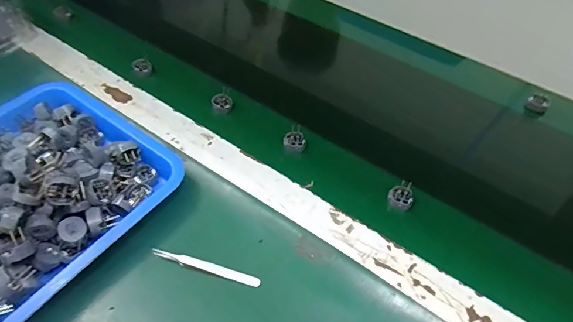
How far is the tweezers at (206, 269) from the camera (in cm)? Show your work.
Edge pixels: (152, 250), (260, 283)
True size across the view ≈ 11.7 cm
Size in pixels = √((260 - 152)² + (283 - 250)²) = 113 px
Focal length ≈ 420 px
Depth = focal length × true size / size in pixels = 420 × 11.7 / 113 = 43.5 cm
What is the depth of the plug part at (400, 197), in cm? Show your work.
Edge pixels: (402, 180), (402, 211)
True size across the view ≈ 3.7 cm
Size in pixels = 211 - 180 = 31 px
Depth = focal length × true size / size in pixels = 420 × 3.7 / 31 = 50.1 cm
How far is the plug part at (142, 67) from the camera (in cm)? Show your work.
Edge pixels: (131, 66), (152, 66)
True size across the view ≈ 3.1 cm
Size in pixels = 152 - 131 = 21 px
Depth = focal length × true size / size in pixels = 420 × 3.1 / 21 = 62.0 cm
